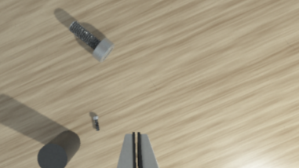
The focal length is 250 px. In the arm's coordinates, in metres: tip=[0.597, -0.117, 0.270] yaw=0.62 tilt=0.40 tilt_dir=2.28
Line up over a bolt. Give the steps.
Bolt: at (97, 123)
Where the gripper would land: (136, 97)
Offset right in the image ~ -0.054 m
Offset up in the image ~ -0.035 m
Image right, in the arm's axes = (cos(yaw), sin(yaw)) = (cos(0.62), sin(0.62)) = (0.814, 0.581)
Image up, in the arm's axes = (-sin(yaw), cos(yaw)) = (-0.581, 0.814)
Move = offset right * image right + offset up * image up = -0.054 * (0.814, 0.581) + (-0.035) * (-0.581, 0.814) = (-0.024, -0.060) m
New position = tip + move = (0.597, -0.117) + (-0.024, -0.060) = (0.573, -0.177) m
Length of the move = sqrt((-0.024)**2 + (-0.060)**2) = 0.065 m
Lined up before the move (within 0.02 m)? 0.065 >= 0.02, so no
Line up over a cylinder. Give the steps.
Cylinder: at (58, 151)
Where the gripper would land: (136, 97)
Offset right in the image ~ -0.087 m
Offset up in the image ~ -0.057 m
Image right, in the arm's axes = (cos(yaw), sin(yaw)) = (cos(0.62), sin(0.62)) = (0.814, 0.581)
Image up, in the arm's axes = (-sin(yaw), cos(yaw)) = (-0.581, 0.814)
Move = offset right * image right + offset up * image up = -0.087 * (0.814, 0.581) + (-0.057) * (-0.581, 0.814) = (-0.038, -0.097) m
New position = tip + move = (0.597, -0.117) + (-0.038, -0.097) = (0.559, -0.214) m
Length of the move = sqrt((-0.038)**2 + (-0.097)**2) = 0.104 m
Lined up before the move (within 0.02 m)? 0.104 >= 0.02, so no
